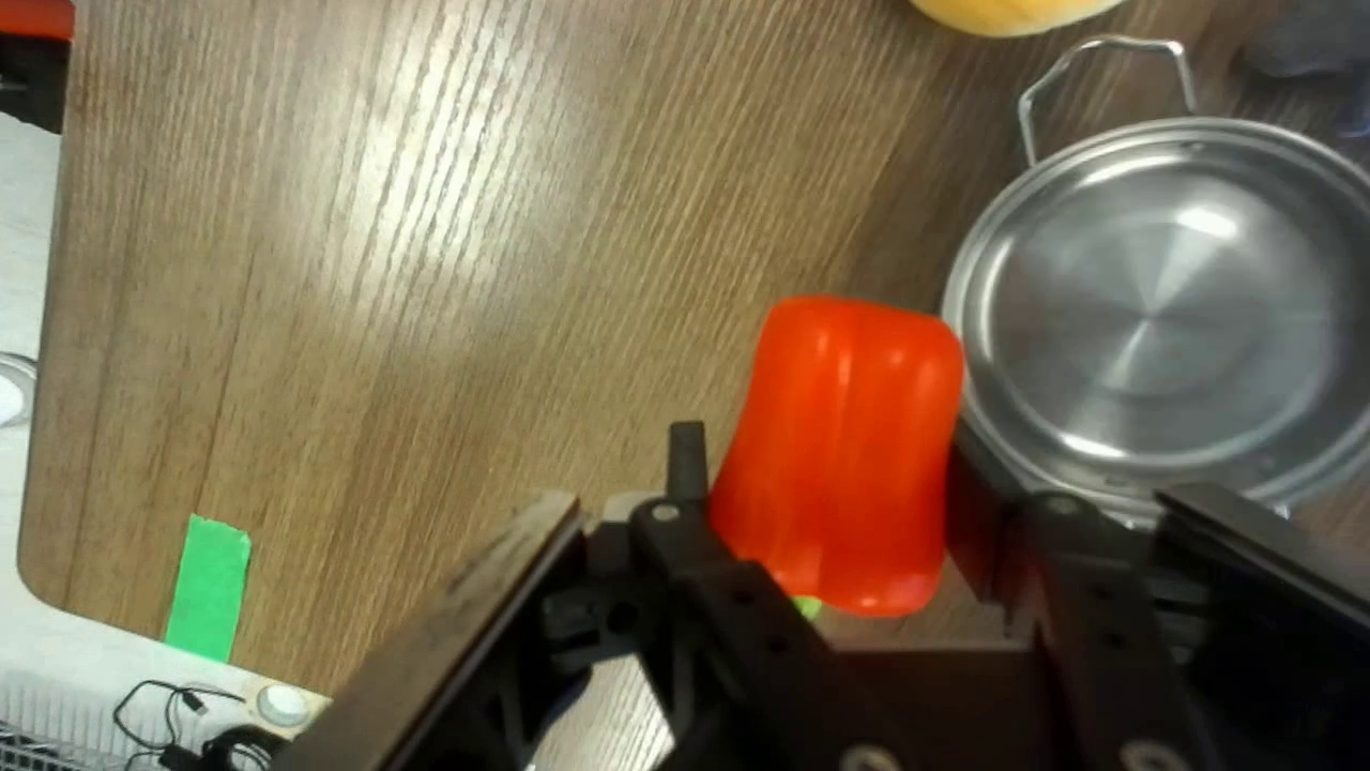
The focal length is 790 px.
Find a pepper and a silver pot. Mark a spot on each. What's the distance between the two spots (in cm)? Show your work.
Pepper: pixel (846, 428), depth ≈ 14.8 cm
Silver pot: pixel (1156, 320), depth ≈ 23.5 cm
Gap across the image ≈ 11.4 cm
Depth gap = 23.5 - 14.8 = 8.7 cm
Total distance = √(gap across the image² + depth gap²) = √(11.4² + 8.7²) = 14.3 cm
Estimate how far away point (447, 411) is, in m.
0.255
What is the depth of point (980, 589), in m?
0.141
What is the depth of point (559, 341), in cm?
24.6
